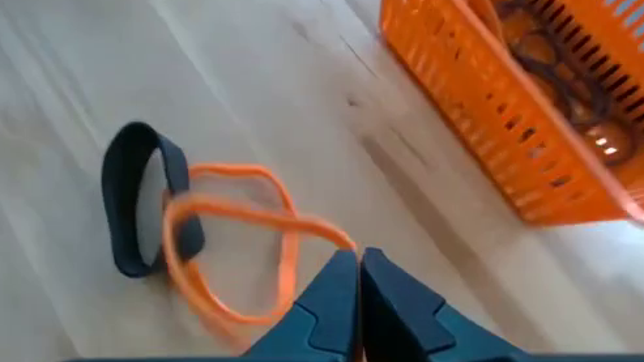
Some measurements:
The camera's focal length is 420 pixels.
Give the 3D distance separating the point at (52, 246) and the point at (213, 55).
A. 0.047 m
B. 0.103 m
B.

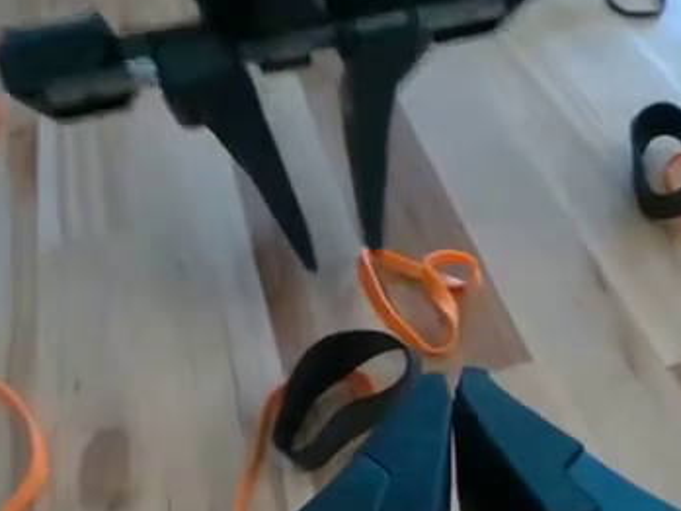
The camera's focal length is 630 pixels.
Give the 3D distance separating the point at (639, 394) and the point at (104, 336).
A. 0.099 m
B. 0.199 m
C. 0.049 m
B.

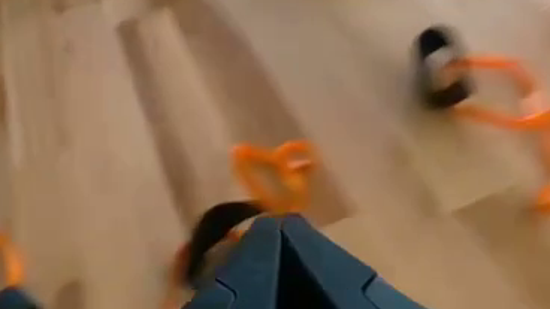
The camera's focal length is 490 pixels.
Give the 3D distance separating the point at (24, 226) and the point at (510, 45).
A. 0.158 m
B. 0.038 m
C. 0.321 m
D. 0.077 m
C.

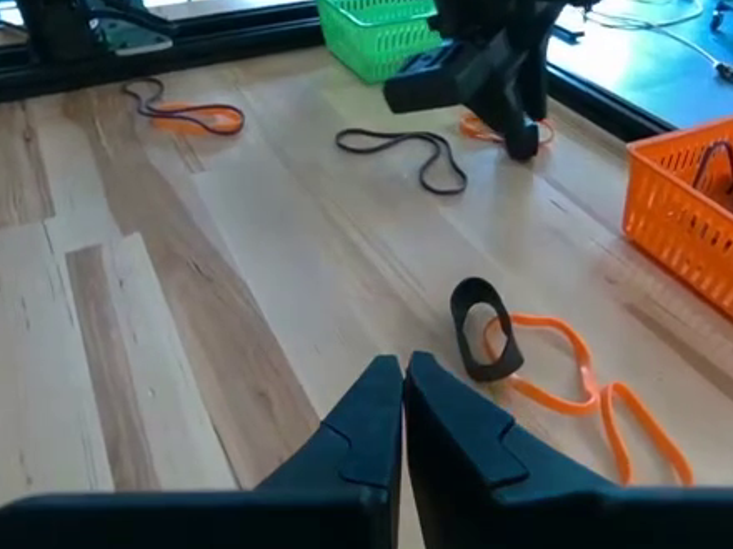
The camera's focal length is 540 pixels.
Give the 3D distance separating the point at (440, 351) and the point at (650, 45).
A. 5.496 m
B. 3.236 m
B.

